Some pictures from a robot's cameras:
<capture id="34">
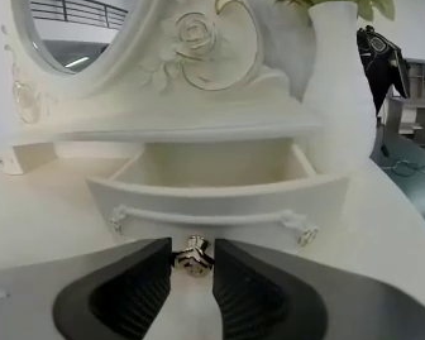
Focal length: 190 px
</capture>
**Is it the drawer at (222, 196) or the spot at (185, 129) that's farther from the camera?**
the spot at (185, 129)

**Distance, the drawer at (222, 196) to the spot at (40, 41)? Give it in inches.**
23.5 in

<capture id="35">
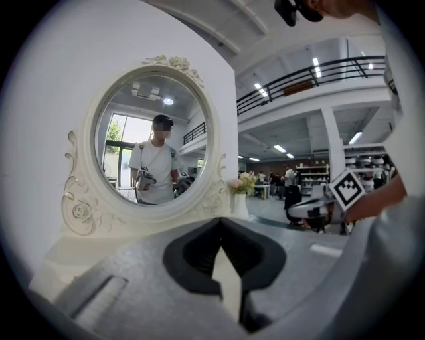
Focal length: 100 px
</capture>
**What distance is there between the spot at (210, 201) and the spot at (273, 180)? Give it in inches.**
215.2 in

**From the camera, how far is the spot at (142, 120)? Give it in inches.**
12.1 in

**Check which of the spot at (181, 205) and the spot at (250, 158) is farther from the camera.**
the spot at (250, 158)

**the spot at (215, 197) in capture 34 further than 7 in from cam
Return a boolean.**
false

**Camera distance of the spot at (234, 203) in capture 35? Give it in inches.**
21.8 in

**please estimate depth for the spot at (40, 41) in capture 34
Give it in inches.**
12.2 in

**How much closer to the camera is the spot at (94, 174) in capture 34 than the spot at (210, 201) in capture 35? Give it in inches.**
5.0 in

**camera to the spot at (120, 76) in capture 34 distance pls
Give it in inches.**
10.9 in

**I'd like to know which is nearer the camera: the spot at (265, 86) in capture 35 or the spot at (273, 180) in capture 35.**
the spot at (265, 86) in capture 35

